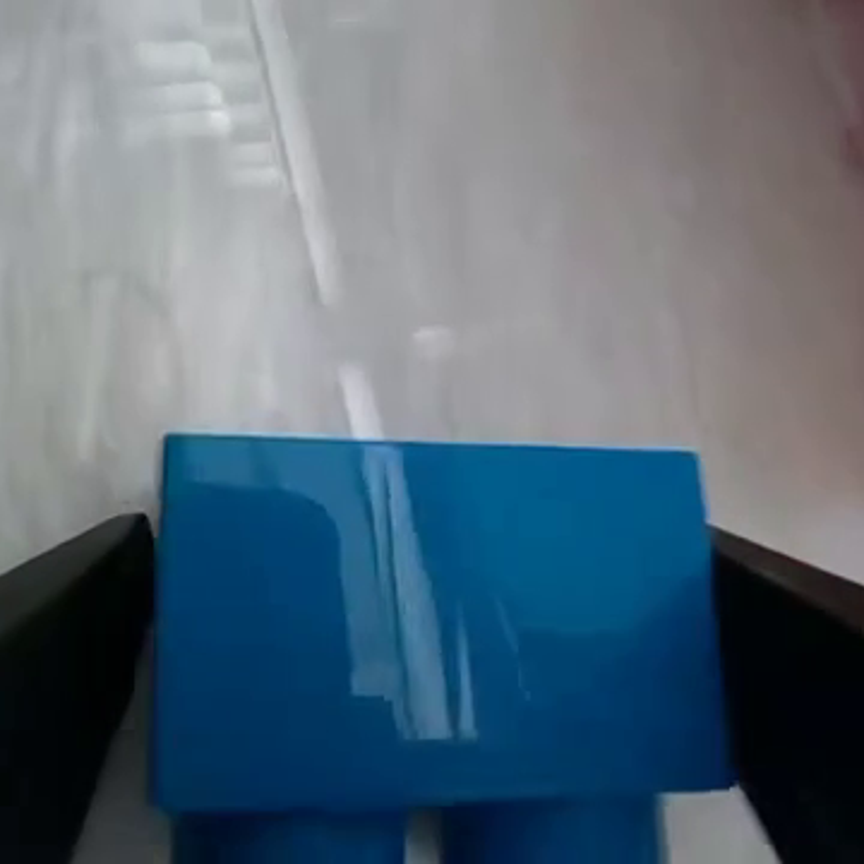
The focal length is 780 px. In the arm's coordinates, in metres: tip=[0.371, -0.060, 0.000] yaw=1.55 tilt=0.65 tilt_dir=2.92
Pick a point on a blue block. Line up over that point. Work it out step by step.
Blue block: at (435, 620)
Going straight down, the gripper lands at: (395, 566)
Error right in the picture ~ -0.003 m
Error up in the picture ~ -0.008 m
Picture right, in the arm's axes = (cos(yaw), sin(yaw)) = (cos(1.55), sin(1.55)) = (0.021, 1.000)
Picture up, in the arm's axes = (-sin(yaw), cos(yaw)) = (-1.000, 0.021)
Move = error right * picture right + error up * picture up = -0.003 * (0.021, 1.000) + (-0.008) * (-1.000, 0.021) = (0.008, -0.003) m
Target = tip + move = (0.371, -0.060) + (0.008, -0.003) = (0.379, -0.063) m
Distance to move = sqrt(0.008**2 + (-0.003)**2) = 0.009 m
Already lined up (within 0.02 m)? 0.009 < 0.02, so yes
